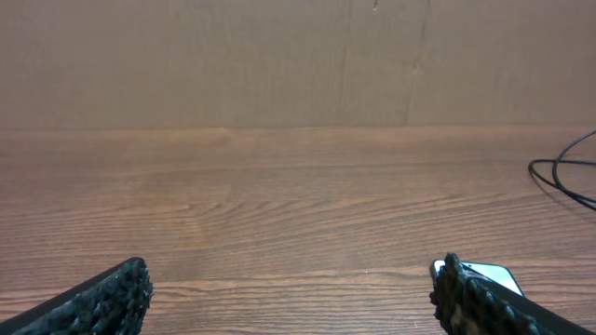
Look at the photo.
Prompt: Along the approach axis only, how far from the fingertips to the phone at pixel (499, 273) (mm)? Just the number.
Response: 148

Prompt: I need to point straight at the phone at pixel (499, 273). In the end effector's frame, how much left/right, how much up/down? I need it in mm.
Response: 197 to the right, 149 down

